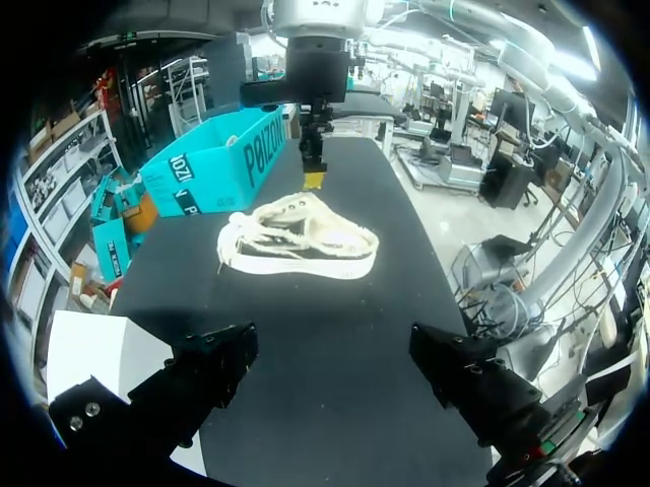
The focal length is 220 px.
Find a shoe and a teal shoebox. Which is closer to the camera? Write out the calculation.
Shoe: at (271, 248), depth ≈ 29.2 cm
Teal shoebox: at (213, 169), depth ≈ 35.9 cm
Depths: 29.2 < 35.9
Answer: shoe
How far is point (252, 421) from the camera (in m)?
0.188
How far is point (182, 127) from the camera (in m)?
2.417
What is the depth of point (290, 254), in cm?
30.4
